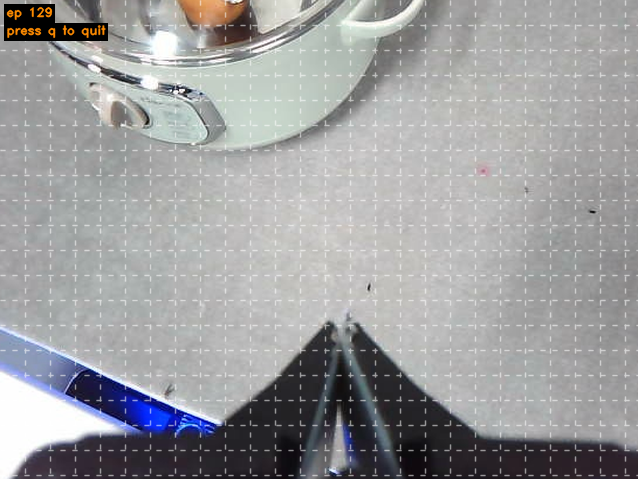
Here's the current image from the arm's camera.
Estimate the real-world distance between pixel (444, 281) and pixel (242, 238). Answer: About 16 cm.
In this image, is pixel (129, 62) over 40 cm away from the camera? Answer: No.
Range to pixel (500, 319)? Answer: About 39 cm.
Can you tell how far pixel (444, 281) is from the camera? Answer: About 40 cm.
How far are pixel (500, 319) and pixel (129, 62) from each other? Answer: About 30 cm.
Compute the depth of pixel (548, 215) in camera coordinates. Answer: About 41 cm.
